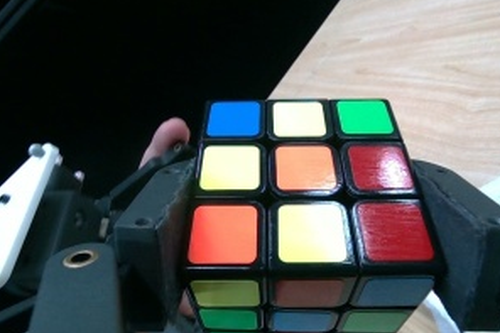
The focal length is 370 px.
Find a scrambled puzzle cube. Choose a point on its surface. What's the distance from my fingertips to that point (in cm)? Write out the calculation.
Where the fingertips would meet: pixel (299, 185), depth: about 11.2 cm
Scrambled puzzle cube: pixel (313, 261), depth: about 7.7 cm
Ahead = object depth - fingertip depth = 7.7 - 11.2 = -3.5 cm
Right of the fingertips: about 0.0 cm
Down from the fingertips: about 1.4 cm
Straight-line distance = sqrt(ahead^2 + right^2 + down^2) = sqrt((-3.5)^2 + 0.0^2 + 1.4^2) = 3.8 cm
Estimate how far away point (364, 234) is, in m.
0.082
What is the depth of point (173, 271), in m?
0.074
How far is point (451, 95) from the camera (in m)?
0.300
